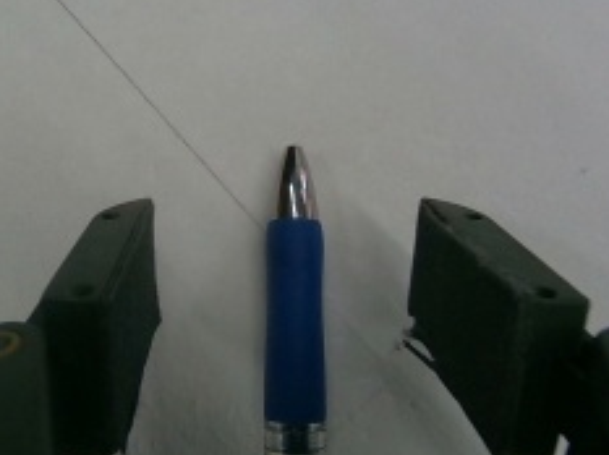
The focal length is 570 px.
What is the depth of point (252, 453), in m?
0.113
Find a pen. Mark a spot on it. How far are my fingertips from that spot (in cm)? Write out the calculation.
Where the fingertips would meet: at (279, 244), depth: about 11.2 cm
Pen: at (294, 234), depth: about 11.0 cm
Ahead = object depth - fingertip depth = 11.0 - 11.2 = -0.2 cm
Right of the fingertips: about 0.3 cm
Down from the fingertips: about -0.2 cm
Distance = sqrt(ahead^2 + right^2 + down^2) = sqrt((-0.2)^2 + 0.3^2 + (-0.2)^2) = 0.4 cm
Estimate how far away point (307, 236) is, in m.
0.111
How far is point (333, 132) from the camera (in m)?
0.125
